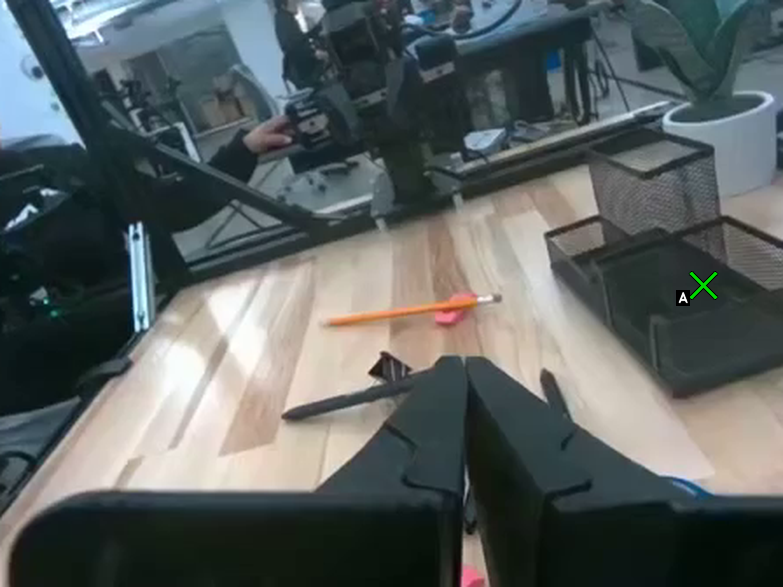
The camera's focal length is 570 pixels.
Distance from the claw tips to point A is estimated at 367 mm.
